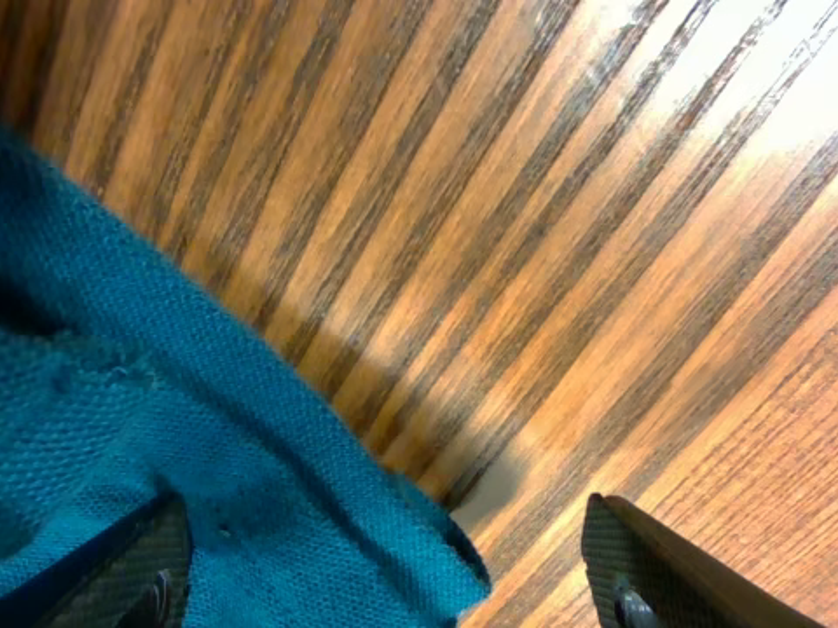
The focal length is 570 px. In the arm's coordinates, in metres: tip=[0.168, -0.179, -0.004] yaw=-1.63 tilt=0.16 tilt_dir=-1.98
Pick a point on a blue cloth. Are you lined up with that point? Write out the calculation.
Blue cloth: at (61, 386)
Spot straight below the gripper: (394, 498)
Gap right in the image ≈ -0.048 m
Gap up in the image ≈ 0.028 m
Image right, in the arm's axes = (cos(yaw), sin(yaw)) = (cos(-1.63), sin(-1.63)) = (-0.059, -0.998)
Image up, in the arm's axes = (-sin(yaw), cos(yaw)) = (0.998, -0.059)
Move = gap right × image right + gap up × image up = -0.048 × (-0.059, -0.998) + 0.028 × (0.998, -0.059) = (0.031, 0.046) m
Target = tip + move = (0.168, -0.179) + (0.031, 0.046) = (0.199, -0.133) m
Distance to move = √(0.031² + 0.046²) = 0.055 m
Lined up (within 0.02 m)? 0.055 ≥ 0.02, so no
